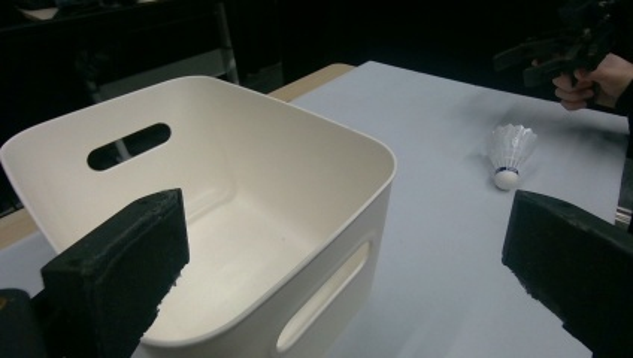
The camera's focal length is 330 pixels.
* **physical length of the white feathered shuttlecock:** 8.0 centimetres
